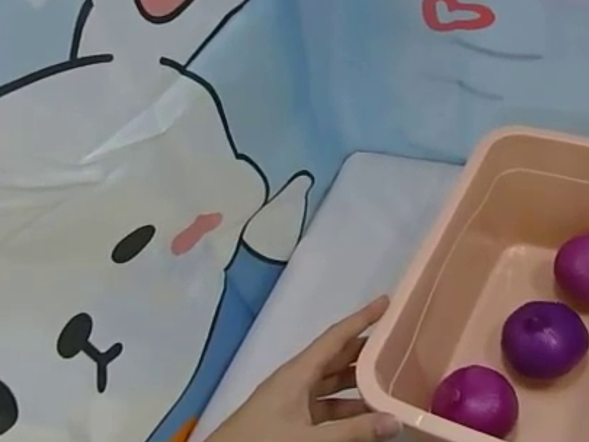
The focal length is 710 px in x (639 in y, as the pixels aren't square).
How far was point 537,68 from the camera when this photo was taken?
67.4 centimetres

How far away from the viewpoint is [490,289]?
2.401 ft

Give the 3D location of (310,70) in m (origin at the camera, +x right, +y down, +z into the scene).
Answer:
(0.016, -0.179, 0.764)

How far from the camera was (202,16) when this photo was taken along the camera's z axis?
0.557 m

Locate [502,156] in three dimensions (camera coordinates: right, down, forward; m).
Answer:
(0.193, -0.065, 0.651)

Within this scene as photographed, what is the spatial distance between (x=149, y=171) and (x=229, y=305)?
0.756 feet

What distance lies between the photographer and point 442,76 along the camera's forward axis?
73.2cm

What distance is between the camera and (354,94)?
812 mm

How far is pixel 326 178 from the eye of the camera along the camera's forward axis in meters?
0.877

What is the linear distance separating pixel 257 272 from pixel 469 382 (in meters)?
0.267

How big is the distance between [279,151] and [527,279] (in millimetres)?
298

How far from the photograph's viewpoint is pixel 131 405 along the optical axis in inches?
24.10

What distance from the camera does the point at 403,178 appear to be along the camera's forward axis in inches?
35.10

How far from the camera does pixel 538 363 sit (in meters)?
0.641

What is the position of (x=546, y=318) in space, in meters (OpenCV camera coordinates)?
(0.224, 0.099, 0.634)
